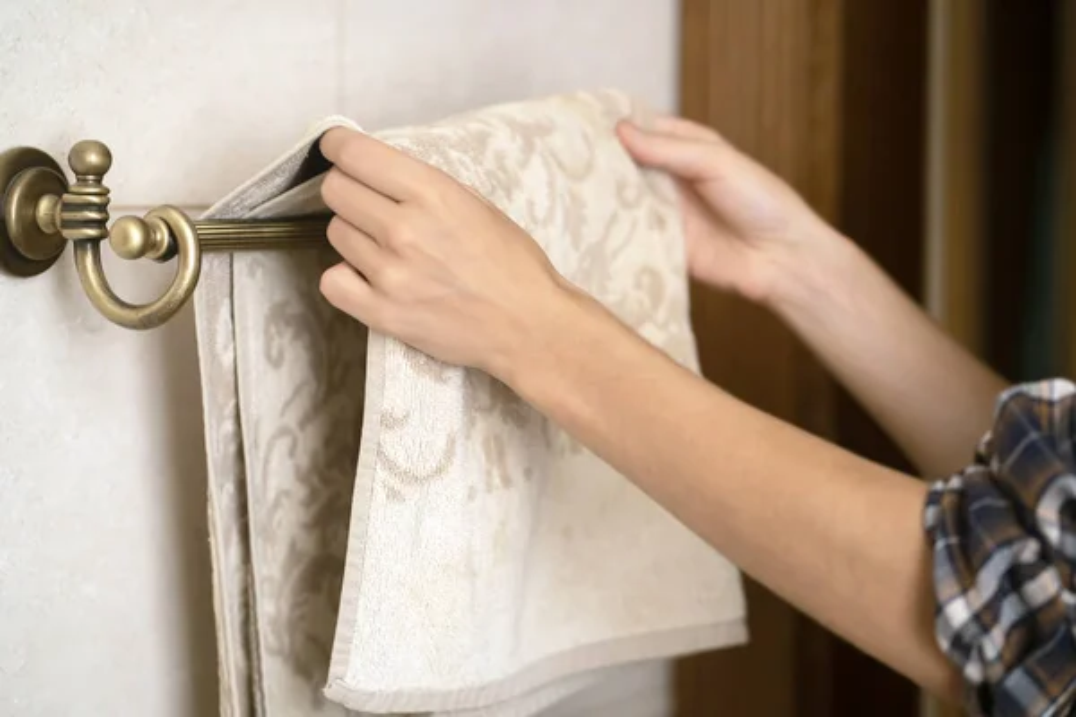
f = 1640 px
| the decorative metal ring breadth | 5.8 cm. |
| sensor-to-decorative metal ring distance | 79.3 cm. |
